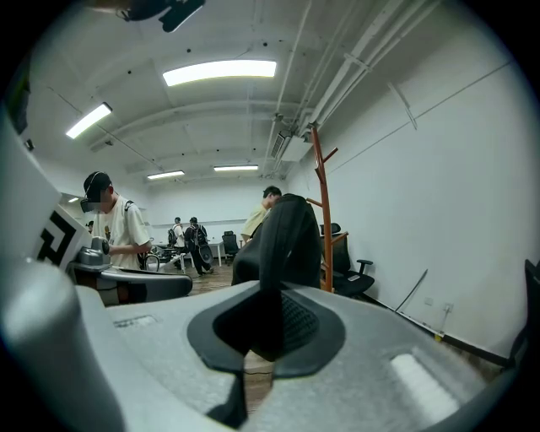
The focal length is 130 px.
I need the actual distance from the spot at pixel (168,168) to the spot at pixel (336,161), not the on-screen one. I need it in m. 5.16
Distance between the spot at pixel (199,279) and the spot at pixel (260,162) please
I need it in m. 3.89
Is the spot at pixel (260,162) less than 5.6 m out from the lens? Yes
Please determine how far apart the spot at pixel (348,271) and the spot at pixel (297,185) are. I need it in m. 3.09
At what distance from the camera does the spot at pixel (336,161) appear in m? 2.12
Is it the spot at pixel (168,168) or the spot at pixel (369,271) that's farther from the camera? spot at pixel (168,168)
